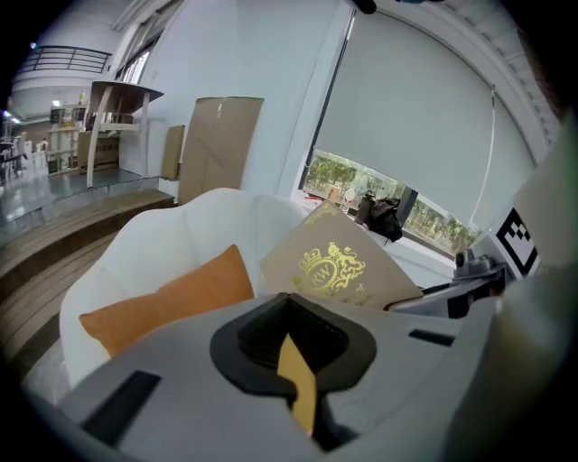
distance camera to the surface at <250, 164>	33 in
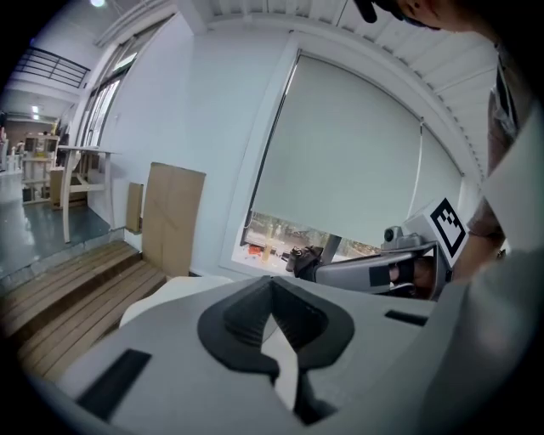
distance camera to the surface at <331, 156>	41 in
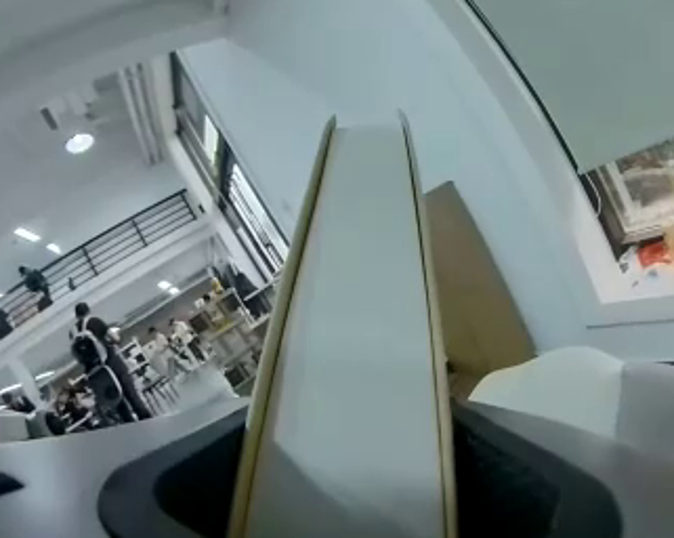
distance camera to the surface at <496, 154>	37 in
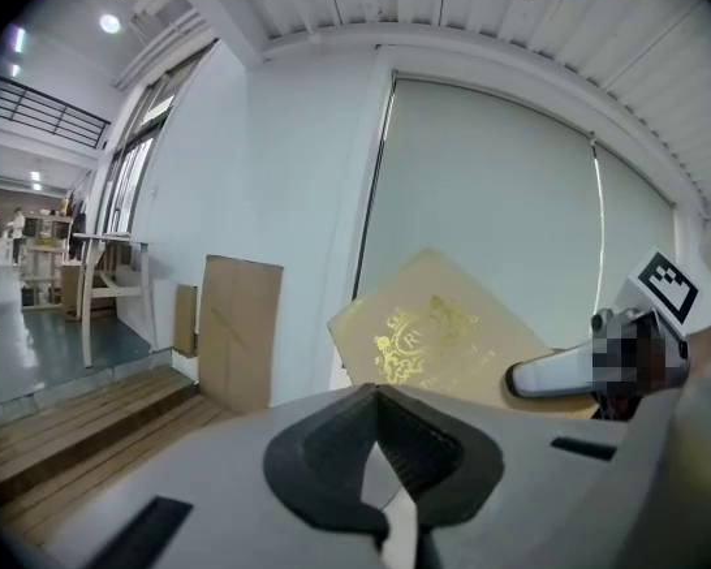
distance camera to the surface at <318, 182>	40 in
